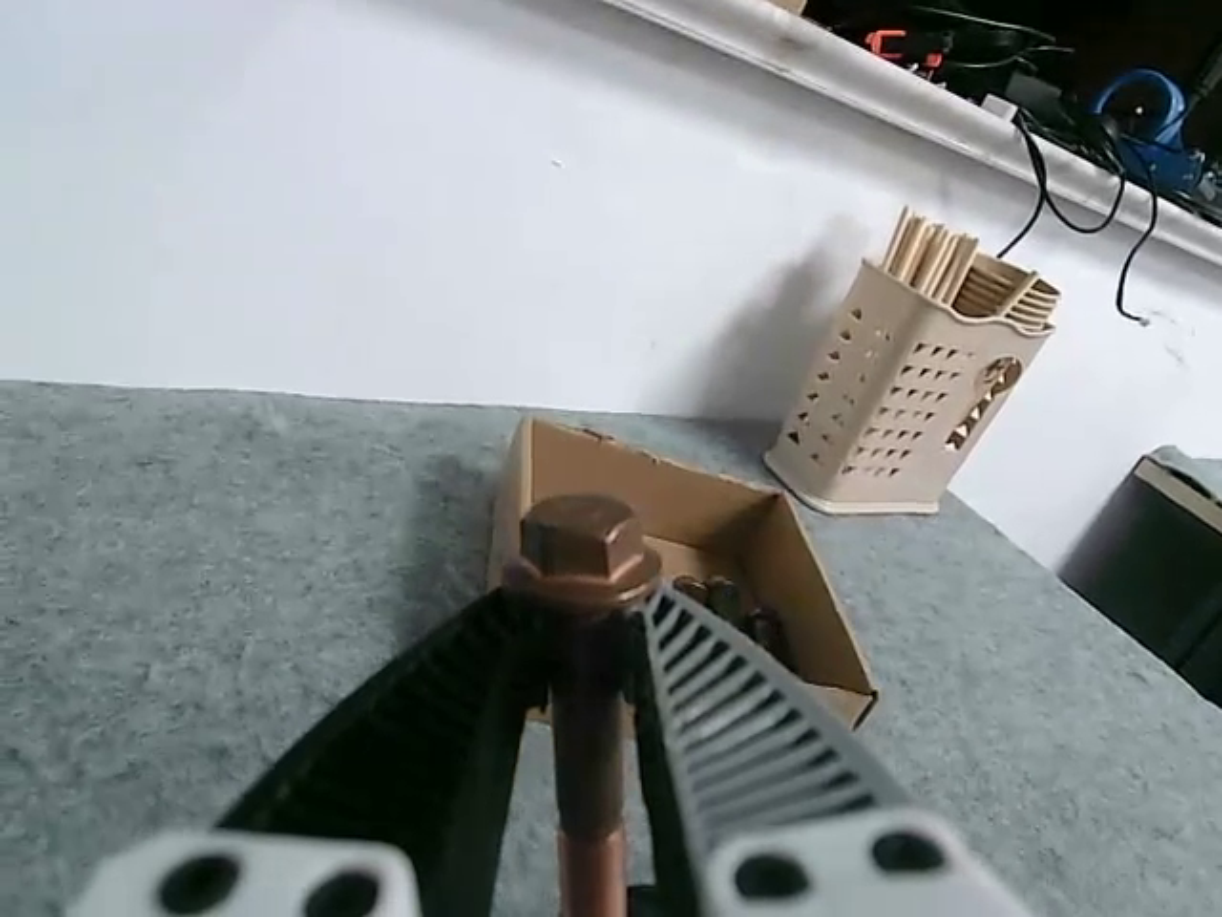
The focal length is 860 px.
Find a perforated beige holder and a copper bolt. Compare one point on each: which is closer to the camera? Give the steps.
Perforated beige holder: at (921, 392), depth ~ 55.9 cm
Copper bolt: at (583, 709), depth ~ 12.0 cm
Compare the depths: 12.0 < 55.9
Answer: copper bolt
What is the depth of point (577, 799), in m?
0.13
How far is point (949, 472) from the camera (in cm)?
63.3
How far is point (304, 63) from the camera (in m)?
0.38
